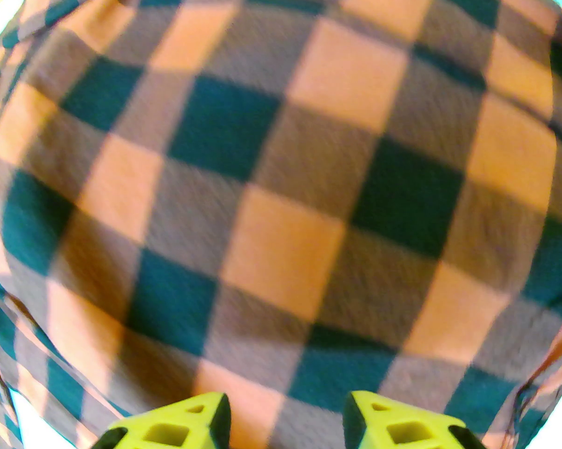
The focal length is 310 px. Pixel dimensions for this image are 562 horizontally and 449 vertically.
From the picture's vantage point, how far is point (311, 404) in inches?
4.83

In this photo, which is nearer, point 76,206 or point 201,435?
point 201,435

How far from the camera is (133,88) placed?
0.135 meters

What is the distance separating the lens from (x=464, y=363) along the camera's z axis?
4.50 inches

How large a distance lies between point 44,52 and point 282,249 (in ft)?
0.693

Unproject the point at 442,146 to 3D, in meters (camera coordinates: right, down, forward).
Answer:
(0.069, -0.034, 0.117)

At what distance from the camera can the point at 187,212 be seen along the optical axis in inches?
5.11

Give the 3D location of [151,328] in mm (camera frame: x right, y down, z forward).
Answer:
(-61, 49, 132)

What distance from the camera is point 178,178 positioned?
131 mm

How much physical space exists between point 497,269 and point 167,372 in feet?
0.529

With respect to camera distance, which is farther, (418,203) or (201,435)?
(418,203)

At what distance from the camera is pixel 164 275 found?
131mm

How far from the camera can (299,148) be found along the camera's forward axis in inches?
4.90

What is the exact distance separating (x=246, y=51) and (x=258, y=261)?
97 mm

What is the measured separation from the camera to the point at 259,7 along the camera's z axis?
12.9 centimetres

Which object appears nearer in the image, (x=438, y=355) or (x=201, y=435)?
(x=201, y=435)

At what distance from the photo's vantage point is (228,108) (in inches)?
5.08

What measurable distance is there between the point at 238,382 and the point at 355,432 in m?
0.070

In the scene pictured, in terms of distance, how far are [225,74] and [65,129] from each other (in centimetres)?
9.8

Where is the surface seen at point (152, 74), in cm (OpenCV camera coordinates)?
(-6.4, -7.7, 13.5)

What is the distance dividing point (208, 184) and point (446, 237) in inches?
4.04
